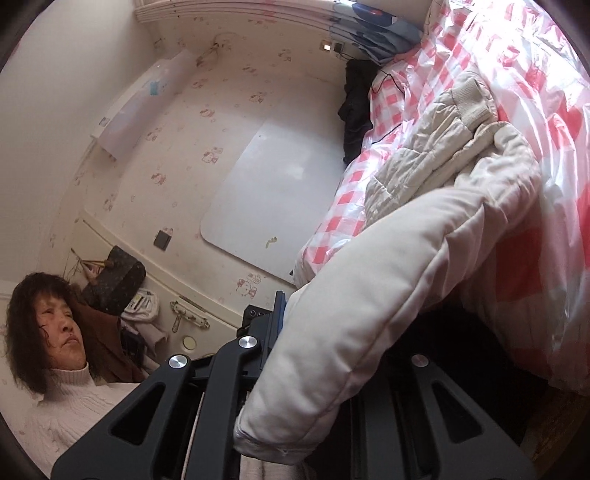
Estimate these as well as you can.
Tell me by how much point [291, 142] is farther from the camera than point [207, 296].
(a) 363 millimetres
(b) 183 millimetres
b
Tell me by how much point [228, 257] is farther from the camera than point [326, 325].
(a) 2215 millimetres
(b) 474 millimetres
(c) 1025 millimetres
c
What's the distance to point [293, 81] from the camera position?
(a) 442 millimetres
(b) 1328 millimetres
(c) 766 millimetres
b
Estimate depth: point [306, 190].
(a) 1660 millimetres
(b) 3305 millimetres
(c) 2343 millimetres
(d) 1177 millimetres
d
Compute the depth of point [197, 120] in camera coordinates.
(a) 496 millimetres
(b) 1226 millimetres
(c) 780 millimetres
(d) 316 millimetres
b
